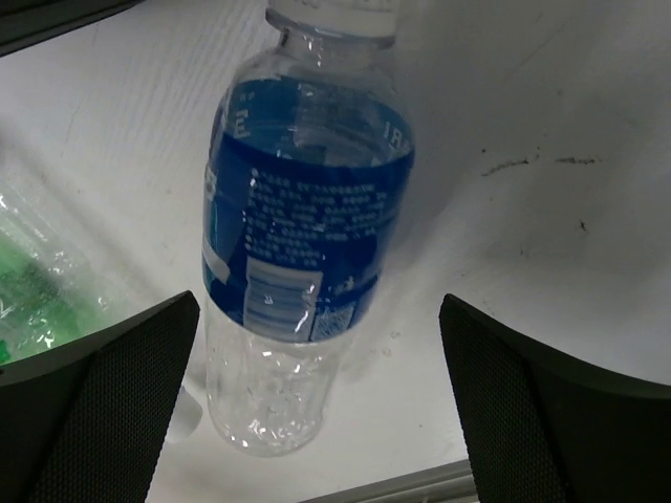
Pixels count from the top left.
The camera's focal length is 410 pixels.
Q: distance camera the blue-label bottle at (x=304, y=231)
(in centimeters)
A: Roughly 11 centimeters.
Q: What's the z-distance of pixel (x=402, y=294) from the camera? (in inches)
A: About 8 inches.
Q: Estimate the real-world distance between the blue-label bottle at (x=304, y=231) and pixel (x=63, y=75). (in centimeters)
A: Looks like 14 centimeters.
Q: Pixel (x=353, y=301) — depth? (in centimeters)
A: I'd estimate 13 centimeters.
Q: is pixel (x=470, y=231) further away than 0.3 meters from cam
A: no
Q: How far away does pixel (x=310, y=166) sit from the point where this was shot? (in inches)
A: I'd estimate 4 inches.
